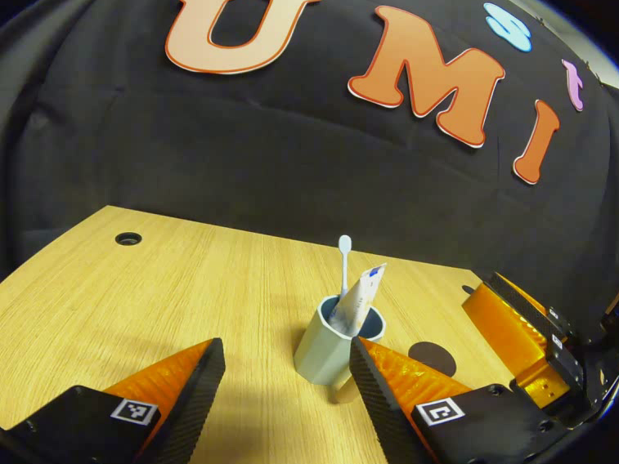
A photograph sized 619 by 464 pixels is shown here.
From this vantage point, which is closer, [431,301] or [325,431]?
[325,431]

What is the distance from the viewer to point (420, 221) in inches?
26.09

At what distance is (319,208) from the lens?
61.8 centimetres

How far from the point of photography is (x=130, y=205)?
0.552 m

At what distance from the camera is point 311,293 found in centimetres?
47.3

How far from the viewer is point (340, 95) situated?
1.581ft

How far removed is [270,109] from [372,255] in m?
0.491

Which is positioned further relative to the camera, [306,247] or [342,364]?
[306,247]

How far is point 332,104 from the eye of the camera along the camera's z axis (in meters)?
0.492

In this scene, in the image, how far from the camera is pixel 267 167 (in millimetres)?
552

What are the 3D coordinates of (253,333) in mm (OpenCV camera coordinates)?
(-78, 164, 339)

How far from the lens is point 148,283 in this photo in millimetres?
363

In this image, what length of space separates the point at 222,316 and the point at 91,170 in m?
0.548

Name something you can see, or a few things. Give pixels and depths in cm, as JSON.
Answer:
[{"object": "desktop", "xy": [190, 300], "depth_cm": 36.5}, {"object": "dark coaster", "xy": [433, 356], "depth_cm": 36.0}]

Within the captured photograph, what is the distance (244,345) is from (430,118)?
2.107 feet

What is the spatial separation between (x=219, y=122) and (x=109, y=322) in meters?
0.474

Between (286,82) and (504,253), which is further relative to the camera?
(504,253)

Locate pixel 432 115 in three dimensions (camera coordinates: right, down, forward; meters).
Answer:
(0.295, -0.312, 0.514)
